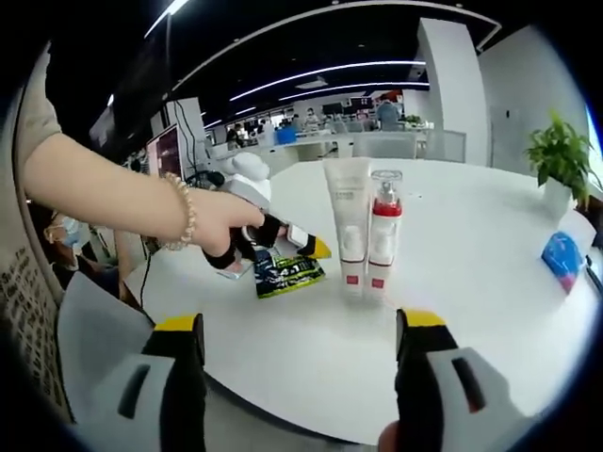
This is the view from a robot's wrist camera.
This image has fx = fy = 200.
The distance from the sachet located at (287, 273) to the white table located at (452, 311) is 27.7 centimeters.
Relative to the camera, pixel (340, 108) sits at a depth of 444.6 centimeters.
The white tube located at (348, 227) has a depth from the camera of 21.6 centimeters.
